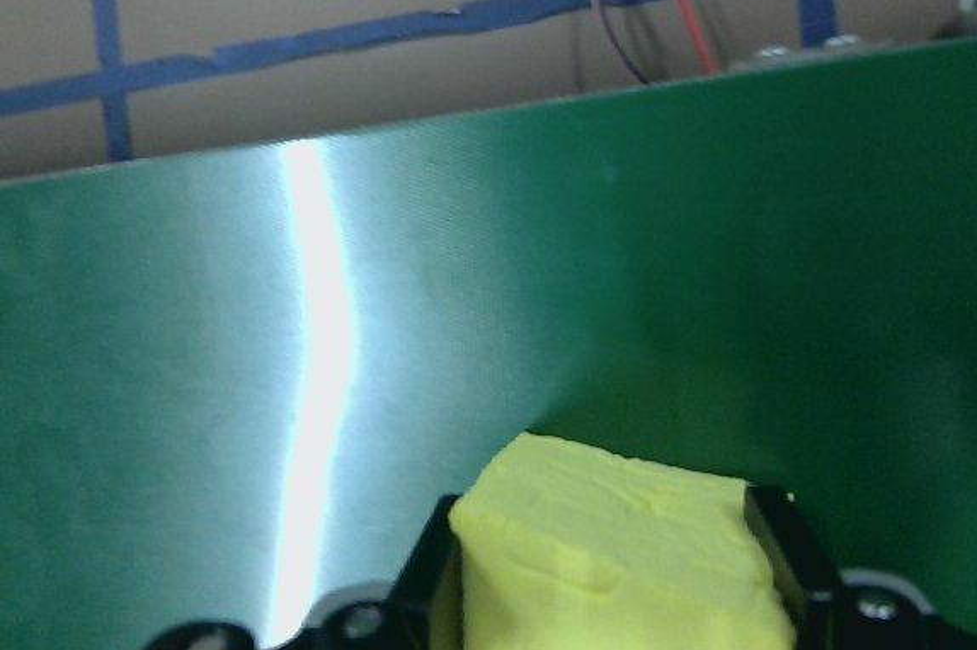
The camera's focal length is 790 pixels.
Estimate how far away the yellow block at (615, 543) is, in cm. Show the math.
True size: about 5.3 cm
Edges: (462, 543), (756, 543)
Apparent size = 756 - 462 = 294 px
Depth = focal length * true size / apparent size = 790 * 5.3 / 294 = 14.2 cm
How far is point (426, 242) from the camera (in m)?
0.185
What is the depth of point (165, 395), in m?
0.202
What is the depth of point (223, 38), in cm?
27.3
